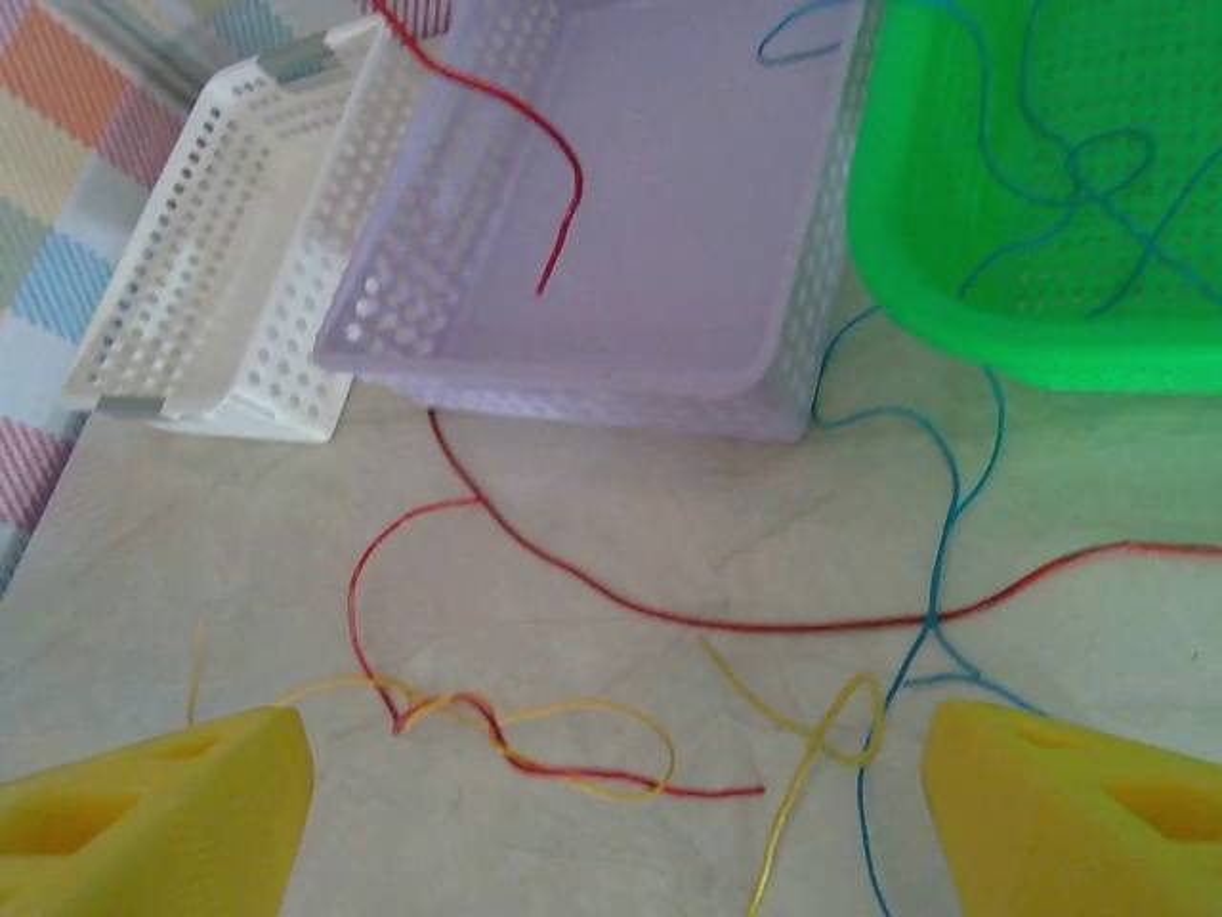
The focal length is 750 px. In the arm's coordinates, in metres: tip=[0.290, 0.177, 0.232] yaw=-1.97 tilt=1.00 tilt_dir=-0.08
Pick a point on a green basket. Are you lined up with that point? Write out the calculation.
Green basket: at (1114, 65)
Spot straight below the gripper: (884, 802)
Error right in the image ≈ 0.147 m
Error up in the image ≈ 0.288 m
Image right, in the arm's axes = (cos(yaw), sin(yaw)) = (cos(-1.97), sin(-1.97)) = (-0.389, -0.921)
Image up, in the arm's axes = (-sin(yaw), cos(yaw)) = (0.921, -0.389)
Move = error right × image right + error up × image up = 0.147 × (-0.389, -0.921) + 0.288 × (0.921, -0.389) = (0.208, -0.247) m
New position = tip + move = (0.290, 0.177) + (0.208, -0.247) = (0.498, -0.070) m
Distance to move = √(0.208² + (-0.247)²) = 0.323 m
Lined up (within 0.02 m)? 0.323 ≥ 0.02, so no
